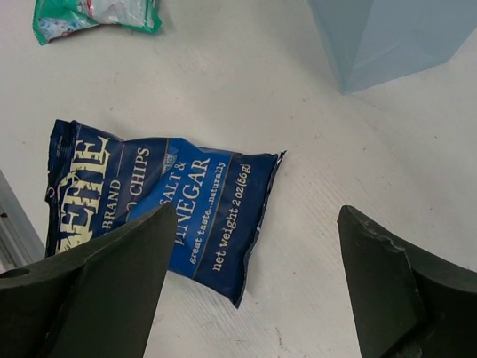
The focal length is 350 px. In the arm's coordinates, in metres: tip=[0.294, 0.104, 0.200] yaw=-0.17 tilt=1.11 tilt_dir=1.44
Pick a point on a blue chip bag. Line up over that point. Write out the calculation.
Blue chip bag: at (106, 180)
Spot straight below the gripper: (278, 235)
Offset right in the picture ~ -0.143 m
Offset up in the picture ~ 0.041 m
Picture right, in the arm's axes = (cos(yaw), sin(yaw)) = (cos(-0.17), sin(-0.17)) = (0.986, -0.169)
Picture up, in the arm's axes = (-sin(yaw), cos(yaw)) = (0.169, 0.986)
Move = offset right * picture right + offset up * picture up = -0.143 * (0.986, -0.169) + 0.041 * (0.169, 0.986) = (-0.134, 0.065) m
New position = tip + move = (0.294, 0.104) + (-0.134, 0.065) = (0.160, 0.169) m
Length of the move = sqrt((-0.134)**2 + 0.065**2) = 0.149 m
Lined up before moving (within 0.02 m)? 0.149 >= 0.02, so no
